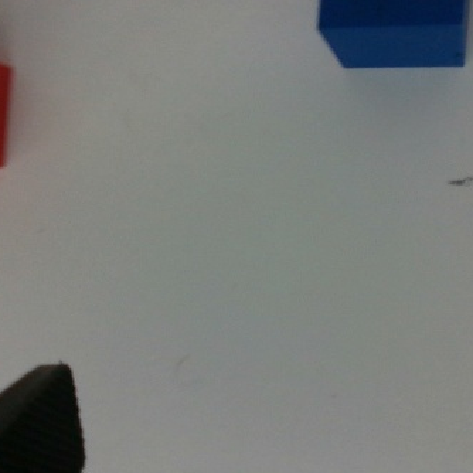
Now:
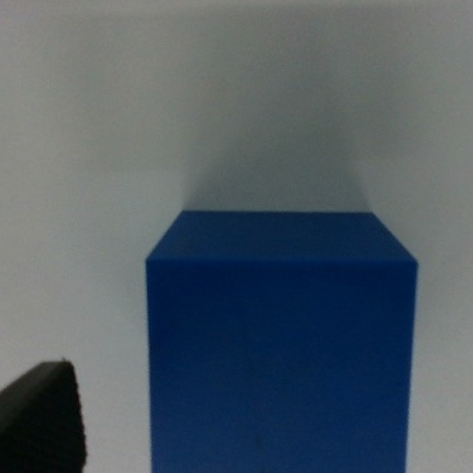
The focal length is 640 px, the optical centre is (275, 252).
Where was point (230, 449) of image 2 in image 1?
[398, 34]
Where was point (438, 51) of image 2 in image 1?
out of view
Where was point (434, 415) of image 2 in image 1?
out of view
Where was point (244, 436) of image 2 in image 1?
[408, 26]
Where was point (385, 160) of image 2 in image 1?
out of view
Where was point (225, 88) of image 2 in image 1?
out of view
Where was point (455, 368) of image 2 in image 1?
out of view
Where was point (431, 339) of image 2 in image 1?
out of view
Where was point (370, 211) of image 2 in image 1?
out of view
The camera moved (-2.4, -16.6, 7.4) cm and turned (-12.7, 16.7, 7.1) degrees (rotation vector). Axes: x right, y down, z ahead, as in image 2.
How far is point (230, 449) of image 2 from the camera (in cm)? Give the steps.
In image 1: (398, 34)
Lens distortion: small
Without the rotation = (398, 34) rotated by (12.7, -16.7, -7.1) degrees = (172, -142)
Parallax in y = -142 - 449 = -591 px
Pixels from centre = -142 - 252 = -394 px
Depth = (focal length * move down - pixels from centre * move ahead) / parallax = (640 * (-16.6) - (-394) * 7.4) / (-591) = (-10624 - (-2915.6)) / (-591) = -7708.4 / (-591) = 13.0 cm
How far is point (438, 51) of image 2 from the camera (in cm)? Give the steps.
In image 1: out of view, so can't triangulate
Depth: about 15.5 cm
